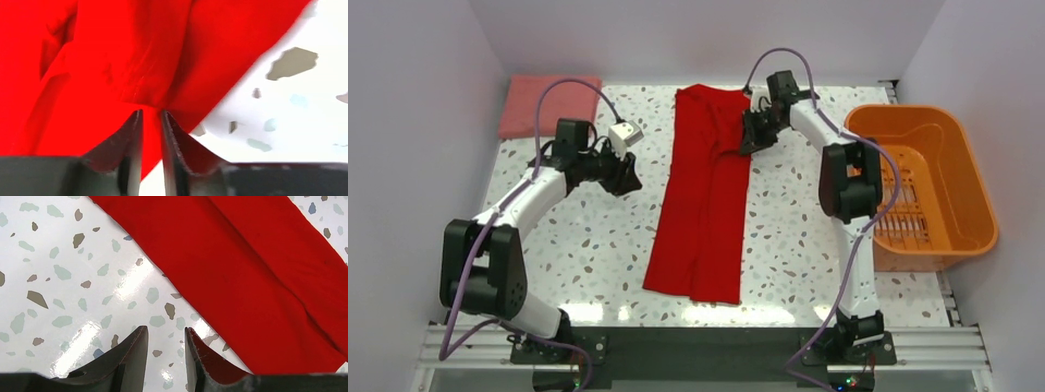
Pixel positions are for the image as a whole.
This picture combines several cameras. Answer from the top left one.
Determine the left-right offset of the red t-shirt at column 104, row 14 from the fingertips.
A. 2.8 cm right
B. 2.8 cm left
B. 2.8 cm left
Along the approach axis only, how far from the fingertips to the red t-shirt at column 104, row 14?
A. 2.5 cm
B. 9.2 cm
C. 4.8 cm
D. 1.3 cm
C. 4.8 cm
